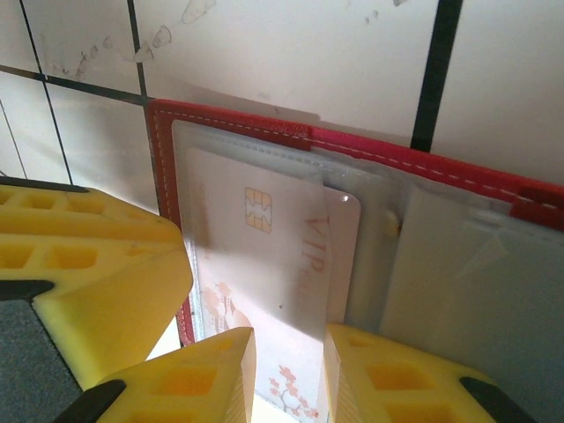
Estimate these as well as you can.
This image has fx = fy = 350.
[INFO] distance camera to point [65, 144] (inches): 7.6
[INFO] point [480, 269]/point [286, 96] farther from lens: point [286, 96]
[INFO] point [286, 96] → point [159, 305] length (inches): 2.5
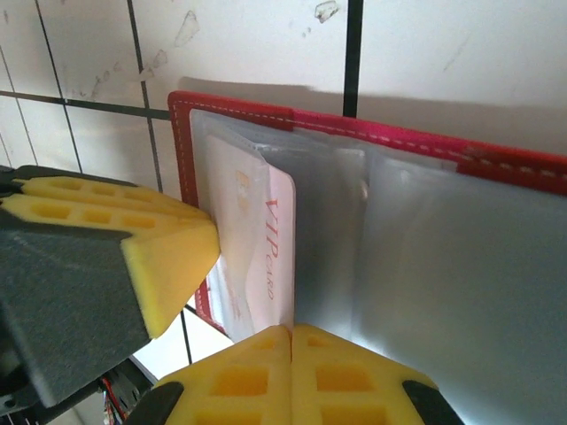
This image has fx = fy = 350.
[INFO] distance camera to point [306, 317] (inches): 4.3
[INFO] point [305, 331]/point [547, 250] farther from lens: point [305, 331]
[INFO] point [406, 296] → point [305, 331] length (inches): 1.0
